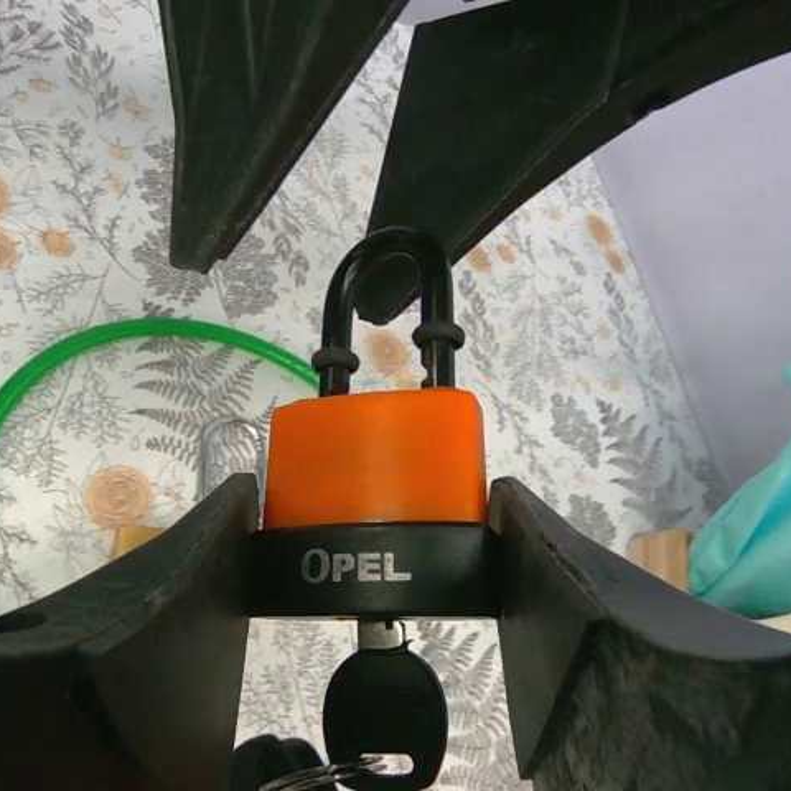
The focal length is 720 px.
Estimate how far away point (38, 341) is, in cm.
43.3
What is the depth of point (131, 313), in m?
0.470
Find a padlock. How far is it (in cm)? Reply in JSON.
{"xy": [374, 462], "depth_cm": 12.9}
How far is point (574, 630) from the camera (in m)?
0.080
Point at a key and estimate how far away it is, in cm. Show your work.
Location: (384, 696)
Edge pixels: (325, 706), (445, 706)
Size in the image = 445 − 325 = 120 px
True size ≈ 2.1 cm
Depth = focal length × true size / size in the image = 720 × 2.1 / 120 = 12.6 cm
